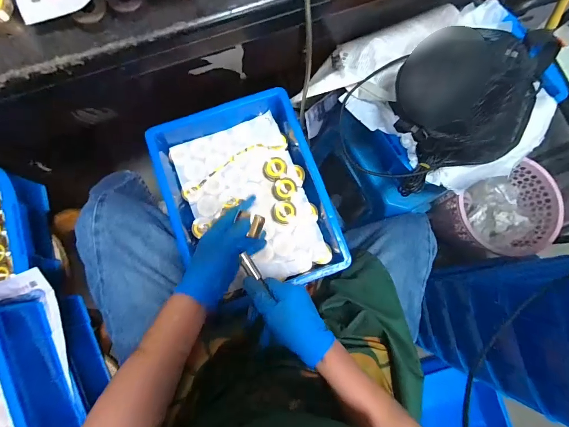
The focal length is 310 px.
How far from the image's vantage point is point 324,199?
527mm

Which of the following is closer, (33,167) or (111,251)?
(111,251)

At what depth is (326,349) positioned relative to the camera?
0.369 metres

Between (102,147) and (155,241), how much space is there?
0.377 m

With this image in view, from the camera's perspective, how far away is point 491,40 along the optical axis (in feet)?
1.508

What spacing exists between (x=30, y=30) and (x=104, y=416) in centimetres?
43.5

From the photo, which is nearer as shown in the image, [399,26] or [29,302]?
[29,302]

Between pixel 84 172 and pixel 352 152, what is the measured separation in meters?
0.608

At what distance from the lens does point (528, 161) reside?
2.927 ft

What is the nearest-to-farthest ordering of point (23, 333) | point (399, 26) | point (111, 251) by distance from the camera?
point (111, 251) < point (23, 333) < point (399, 26)

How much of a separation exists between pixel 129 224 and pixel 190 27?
27.1cm

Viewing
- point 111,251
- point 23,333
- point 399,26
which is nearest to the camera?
point 111,251

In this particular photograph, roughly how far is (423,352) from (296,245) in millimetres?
565

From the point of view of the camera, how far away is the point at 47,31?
0.349 meters

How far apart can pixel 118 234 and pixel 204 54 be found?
0.318 m

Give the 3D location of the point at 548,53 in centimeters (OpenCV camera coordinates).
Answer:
(48.1, -29.1, 56.5)

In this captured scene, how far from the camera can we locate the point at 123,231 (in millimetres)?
434

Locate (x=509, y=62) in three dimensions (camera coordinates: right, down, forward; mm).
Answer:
(329, -222, 454)

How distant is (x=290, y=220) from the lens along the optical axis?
0.576 meters

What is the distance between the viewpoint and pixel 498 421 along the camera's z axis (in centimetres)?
93.2

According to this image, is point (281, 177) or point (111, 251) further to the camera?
point (281, 177)

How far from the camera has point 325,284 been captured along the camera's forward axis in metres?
0.547

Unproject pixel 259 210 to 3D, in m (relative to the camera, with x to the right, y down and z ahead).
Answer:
(-0.047, -0.005, 0.572)
